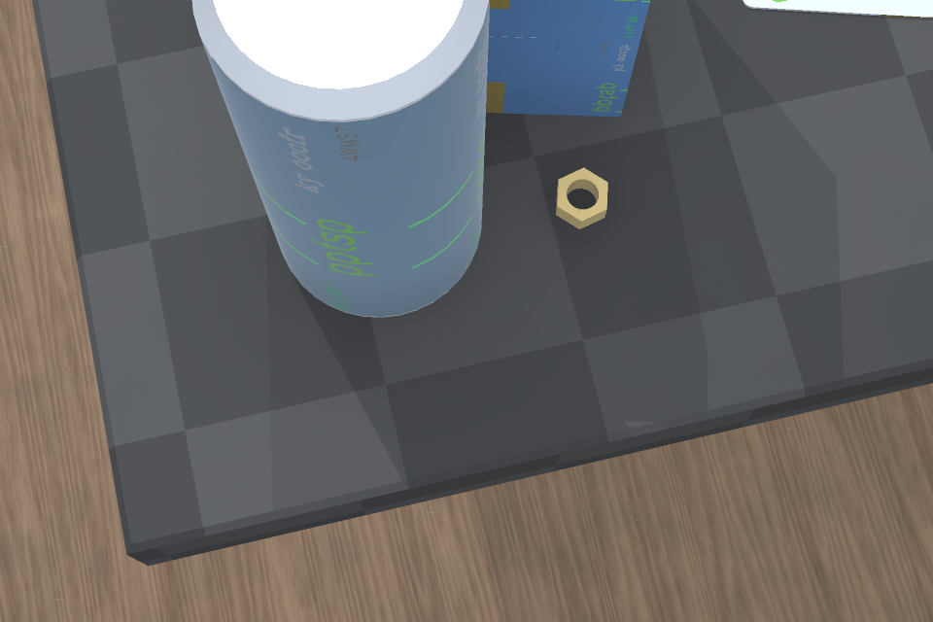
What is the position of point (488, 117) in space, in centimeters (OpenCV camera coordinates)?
(0.6, -5.2, 39.6)

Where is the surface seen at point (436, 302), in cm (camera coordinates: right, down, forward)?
(-0.8, -0.2, 38.2)

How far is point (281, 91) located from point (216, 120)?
14.6 centimetres

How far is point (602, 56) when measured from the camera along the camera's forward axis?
0.360 m

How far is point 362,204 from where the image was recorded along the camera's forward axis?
0.970 feet

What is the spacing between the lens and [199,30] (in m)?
0.260

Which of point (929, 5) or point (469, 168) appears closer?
point (469, 168)

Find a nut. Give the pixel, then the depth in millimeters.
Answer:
(587, 184), 386 millimeters

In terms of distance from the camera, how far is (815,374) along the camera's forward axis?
1.236 feet

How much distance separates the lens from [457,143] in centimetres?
29.0

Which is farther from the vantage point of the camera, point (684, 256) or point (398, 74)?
point (684, 256)

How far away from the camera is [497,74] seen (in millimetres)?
372

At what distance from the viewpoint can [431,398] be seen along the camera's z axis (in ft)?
1.229

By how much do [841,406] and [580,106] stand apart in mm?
995

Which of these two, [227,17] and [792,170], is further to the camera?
[792,170]

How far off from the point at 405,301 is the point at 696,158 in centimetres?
8.9

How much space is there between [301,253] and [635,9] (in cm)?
9.4

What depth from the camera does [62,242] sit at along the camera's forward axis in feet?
4.482
